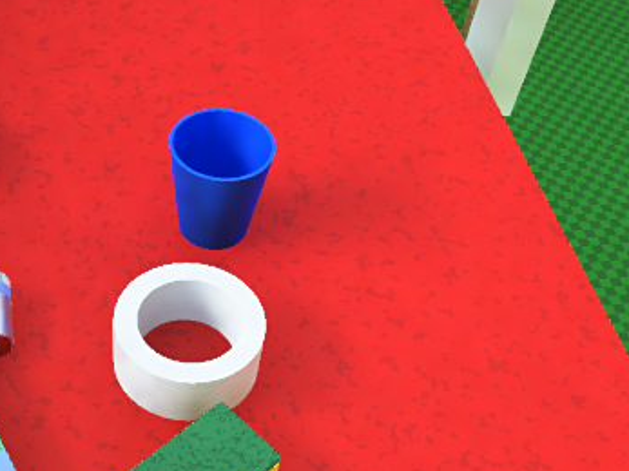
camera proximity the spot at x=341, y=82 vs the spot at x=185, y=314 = the spot at x=185, y=314
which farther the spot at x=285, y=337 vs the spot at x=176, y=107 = the spot at x=176, y=107
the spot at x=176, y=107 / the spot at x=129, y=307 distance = 11 in
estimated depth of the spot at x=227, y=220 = 32 in
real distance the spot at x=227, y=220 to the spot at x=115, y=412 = 7 in
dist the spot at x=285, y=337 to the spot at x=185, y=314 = 3 in
